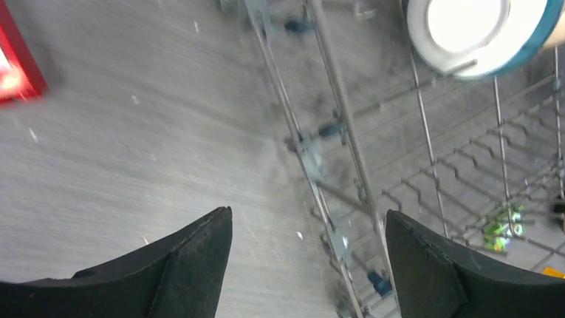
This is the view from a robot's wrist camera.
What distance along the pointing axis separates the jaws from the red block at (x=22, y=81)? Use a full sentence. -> Counting only the direction the gripper points, the red block at (x=22, y=81) is ahead of the jaw tips by 8.1 centimeters.
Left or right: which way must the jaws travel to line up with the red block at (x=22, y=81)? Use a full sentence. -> In this image, the red block at (x=22, y=81) sits on the gripper's left.
